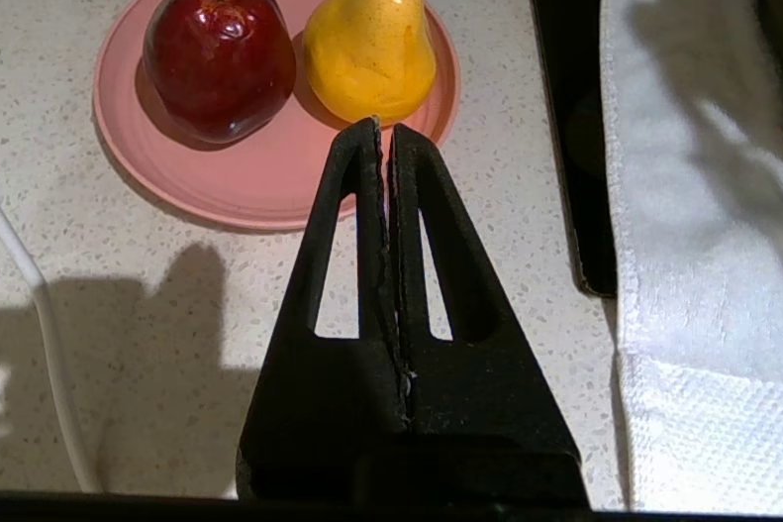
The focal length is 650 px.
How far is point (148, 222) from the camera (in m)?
0.329
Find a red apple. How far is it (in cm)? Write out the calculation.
Position in the image: (217, 59)
Edges: (155, 88), (282, 16)
Span in pixels = √((282 − 155)² + (88 − 16)²) = 146 px
True span ≈ 6.8 cm
Distance = focal length × true span / span in pixels = 650 × 6.8 / 146 = 30.3 cm
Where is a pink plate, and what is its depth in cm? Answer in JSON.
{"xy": [244, 186], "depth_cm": 33.5}
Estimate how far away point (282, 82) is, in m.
0.315
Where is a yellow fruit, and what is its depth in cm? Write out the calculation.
Position in the image: (366, 40)
Edges: (305, 51), (429, 41)
Span in pixels = √((429 − 305)² + (51 − 41)²) = 124 px
True span ≈ 6.3 cm
Distance = focal length × true span / span in pixels = 650 × 6.3 / 124 = 33.0 cm
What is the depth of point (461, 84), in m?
0.361
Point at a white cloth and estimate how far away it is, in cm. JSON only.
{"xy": [780, 253], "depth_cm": 32.0}
